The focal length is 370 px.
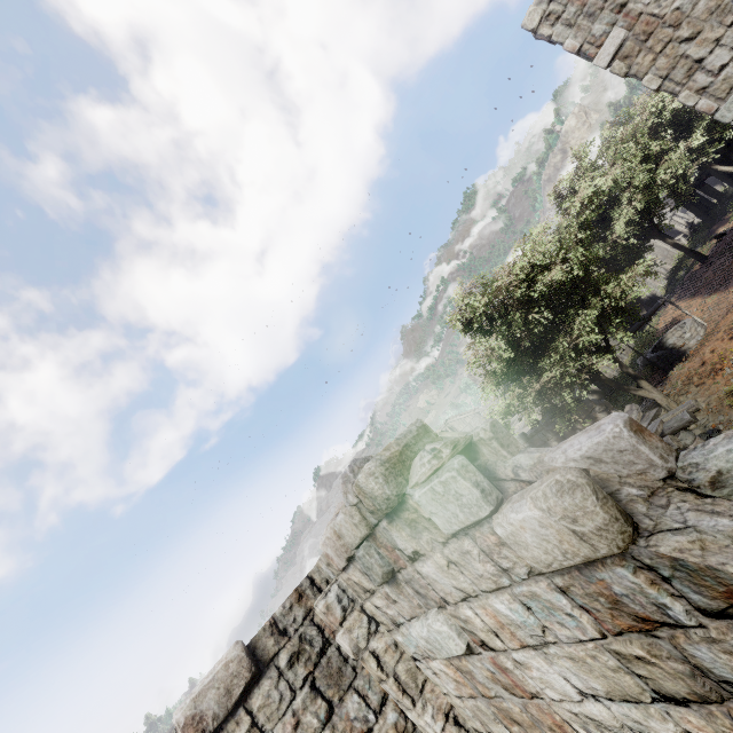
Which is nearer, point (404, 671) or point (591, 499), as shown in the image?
point (591, 499)

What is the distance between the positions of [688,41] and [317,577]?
1257cm

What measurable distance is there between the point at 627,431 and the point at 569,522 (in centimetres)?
61

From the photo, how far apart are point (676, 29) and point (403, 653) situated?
500 inches

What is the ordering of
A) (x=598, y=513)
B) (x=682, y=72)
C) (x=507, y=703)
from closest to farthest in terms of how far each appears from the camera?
(x=598, y=513)
(x=507, y=703)
(x=682, y=72)

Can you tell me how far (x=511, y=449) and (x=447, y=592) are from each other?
4.63 ft

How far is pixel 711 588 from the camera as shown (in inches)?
62.2

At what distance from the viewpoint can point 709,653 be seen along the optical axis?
1.73 m

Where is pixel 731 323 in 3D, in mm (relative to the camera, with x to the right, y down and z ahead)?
(11306, -1331, 11359)

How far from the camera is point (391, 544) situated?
333cm

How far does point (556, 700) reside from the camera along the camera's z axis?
8.89 ft

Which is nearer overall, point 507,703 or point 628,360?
point 507,703

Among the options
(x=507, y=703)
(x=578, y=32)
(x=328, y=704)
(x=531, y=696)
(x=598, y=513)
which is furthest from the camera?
(x=578, y=32)

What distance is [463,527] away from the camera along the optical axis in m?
2.43

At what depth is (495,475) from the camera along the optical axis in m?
2.50

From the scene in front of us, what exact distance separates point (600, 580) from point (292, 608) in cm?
382

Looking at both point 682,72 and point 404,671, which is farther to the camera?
point 682,72

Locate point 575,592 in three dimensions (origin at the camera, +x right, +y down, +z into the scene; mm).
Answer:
(1195, 1293, 2096)

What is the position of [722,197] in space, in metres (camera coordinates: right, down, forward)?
(32.69, -15.53, 33.69)

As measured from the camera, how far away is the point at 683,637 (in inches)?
70.1

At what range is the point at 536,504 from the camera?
6.35 feet

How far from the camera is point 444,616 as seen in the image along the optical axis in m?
3.23

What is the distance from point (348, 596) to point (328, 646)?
1.95ft
